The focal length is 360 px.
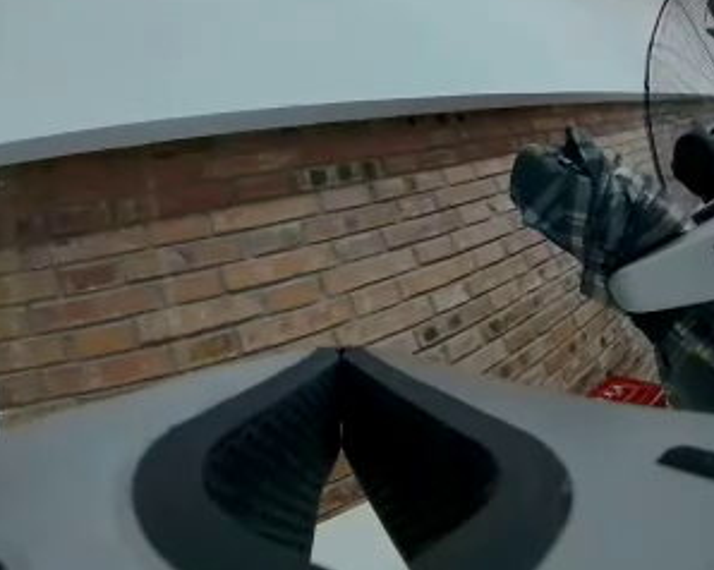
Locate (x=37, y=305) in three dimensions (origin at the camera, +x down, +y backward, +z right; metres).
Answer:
(0.075, -0.538, -0.570)

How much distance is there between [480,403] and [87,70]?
72.8 cm

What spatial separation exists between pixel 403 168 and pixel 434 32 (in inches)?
15.81

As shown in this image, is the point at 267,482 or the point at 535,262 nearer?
the point at 267,482

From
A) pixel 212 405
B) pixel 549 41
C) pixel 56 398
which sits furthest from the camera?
pixel 549 41

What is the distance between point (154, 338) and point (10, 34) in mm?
635

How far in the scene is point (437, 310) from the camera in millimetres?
873

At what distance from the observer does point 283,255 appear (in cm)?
73.8

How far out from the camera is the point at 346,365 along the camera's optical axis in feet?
0.356

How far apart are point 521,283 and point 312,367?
3.313ft

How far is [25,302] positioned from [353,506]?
0.739 metres

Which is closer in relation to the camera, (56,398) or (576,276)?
(56,398)

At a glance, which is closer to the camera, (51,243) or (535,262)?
(51,243)

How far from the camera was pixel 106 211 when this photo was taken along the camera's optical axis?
0.598 metres

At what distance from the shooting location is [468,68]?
83.8 centimetres

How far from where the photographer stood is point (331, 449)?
11.3 centimetres

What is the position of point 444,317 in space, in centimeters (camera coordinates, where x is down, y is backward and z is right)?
(8.1, -88.0, 20.8)

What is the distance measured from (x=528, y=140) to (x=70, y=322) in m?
1.365

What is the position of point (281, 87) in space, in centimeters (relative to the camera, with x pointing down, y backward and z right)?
(-37.5, -60.9, -14.7)

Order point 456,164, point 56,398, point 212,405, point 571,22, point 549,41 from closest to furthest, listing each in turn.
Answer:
point 212,405, point 56,398, point 456,164, point 549,41, point 571,22

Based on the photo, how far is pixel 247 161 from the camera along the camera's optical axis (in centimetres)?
72.1

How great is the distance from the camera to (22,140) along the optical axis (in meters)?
0.417

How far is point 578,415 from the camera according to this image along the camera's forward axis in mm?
77
